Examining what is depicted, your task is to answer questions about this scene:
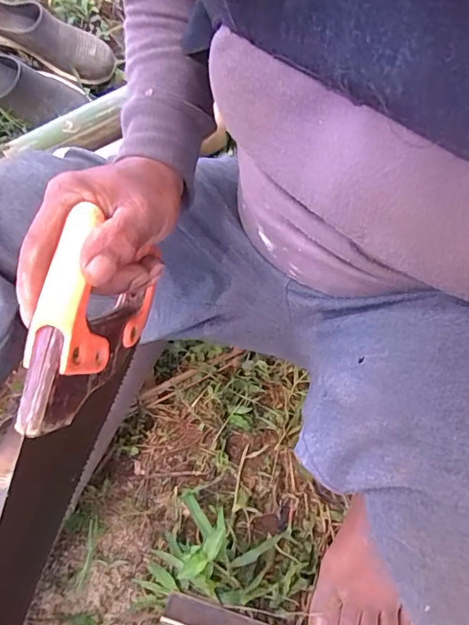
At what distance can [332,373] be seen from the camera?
0.958 feet

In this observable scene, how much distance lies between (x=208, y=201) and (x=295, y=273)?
5.29 inches

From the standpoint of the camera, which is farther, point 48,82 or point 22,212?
point 48,82

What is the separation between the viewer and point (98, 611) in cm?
47.3

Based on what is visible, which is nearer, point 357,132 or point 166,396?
point 357,132

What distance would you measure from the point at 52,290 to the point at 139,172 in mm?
98

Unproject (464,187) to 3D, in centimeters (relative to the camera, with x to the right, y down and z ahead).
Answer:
(8.5, -4.6, 17.0)

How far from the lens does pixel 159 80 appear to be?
35.0 centimetres

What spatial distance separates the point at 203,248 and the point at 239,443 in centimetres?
26.8

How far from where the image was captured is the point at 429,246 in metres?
0.198

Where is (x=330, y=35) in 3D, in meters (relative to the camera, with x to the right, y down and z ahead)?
(0.038, -0.108, 0.185)

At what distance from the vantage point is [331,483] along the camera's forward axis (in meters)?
0.233

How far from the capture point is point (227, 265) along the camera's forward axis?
41.1cm

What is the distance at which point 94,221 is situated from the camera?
0.969ft

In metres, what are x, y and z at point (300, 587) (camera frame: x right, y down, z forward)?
(0.067, 0.279, 0.456)

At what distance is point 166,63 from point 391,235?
236 millimetres

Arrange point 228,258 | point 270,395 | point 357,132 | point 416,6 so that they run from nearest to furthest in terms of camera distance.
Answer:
point 416,6
point 357,132
point 228,258
point 270,395

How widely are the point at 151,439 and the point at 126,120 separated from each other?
0.375 m

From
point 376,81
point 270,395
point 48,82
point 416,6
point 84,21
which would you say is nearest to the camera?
point 416,6

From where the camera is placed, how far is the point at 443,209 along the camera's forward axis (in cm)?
18.2

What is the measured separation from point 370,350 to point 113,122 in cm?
69.1

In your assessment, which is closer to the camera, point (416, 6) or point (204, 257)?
point (416, 6)

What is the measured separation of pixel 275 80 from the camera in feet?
0.746
